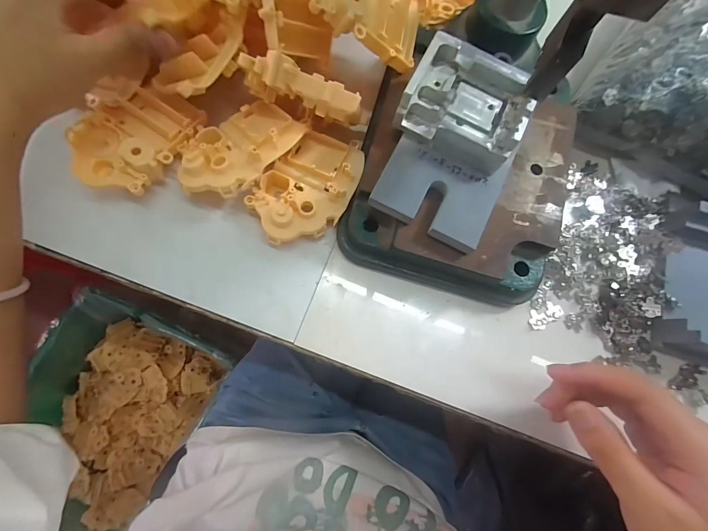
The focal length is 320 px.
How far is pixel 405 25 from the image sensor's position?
0.258 m

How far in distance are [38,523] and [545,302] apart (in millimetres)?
368

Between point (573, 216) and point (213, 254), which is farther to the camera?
point (573, 216)

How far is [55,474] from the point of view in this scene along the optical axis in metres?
0.214

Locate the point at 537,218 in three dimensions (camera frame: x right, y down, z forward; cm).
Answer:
(13.6, -3.4, 24.1)

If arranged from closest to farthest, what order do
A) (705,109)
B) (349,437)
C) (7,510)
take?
(7,510) → (705,109) → (349,437)

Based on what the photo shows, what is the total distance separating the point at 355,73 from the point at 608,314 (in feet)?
0.978

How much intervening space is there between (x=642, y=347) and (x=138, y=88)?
18.05 inches

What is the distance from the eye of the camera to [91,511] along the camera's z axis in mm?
782

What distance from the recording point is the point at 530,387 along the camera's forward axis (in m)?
0.247

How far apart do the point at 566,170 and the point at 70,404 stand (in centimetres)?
115.0

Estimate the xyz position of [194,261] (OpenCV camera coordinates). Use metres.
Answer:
(-0.125, -0.003, 0.255)

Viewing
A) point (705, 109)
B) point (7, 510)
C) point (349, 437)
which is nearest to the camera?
point (7, 510)

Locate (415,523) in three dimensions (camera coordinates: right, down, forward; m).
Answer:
(0.052, 0.220, 0.270)

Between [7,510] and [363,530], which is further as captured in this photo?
[363,530]

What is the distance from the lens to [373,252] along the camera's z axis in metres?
0.242

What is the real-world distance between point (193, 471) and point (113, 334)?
71.6 centimetres

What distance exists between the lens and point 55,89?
0.202 m

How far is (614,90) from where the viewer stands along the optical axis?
0.880 feet

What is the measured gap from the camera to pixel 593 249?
279mm

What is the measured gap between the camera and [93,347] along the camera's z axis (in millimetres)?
869

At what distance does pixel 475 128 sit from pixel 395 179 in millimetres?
62
